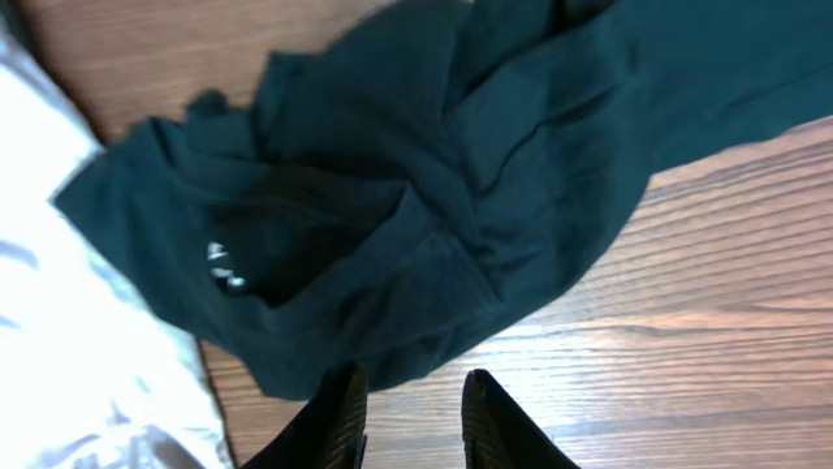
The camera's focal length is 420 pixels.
Q: How much left-right adjustment before the fingers are lined up with the dark fabric at pixel [345, 223]? Answer in meters.
A: left 0.037 m
Q: How far must I push the gripper forward so the fingertips line up with the dark fabric at pixel [345, 223]? Answer in meters.
A: 0.126 m
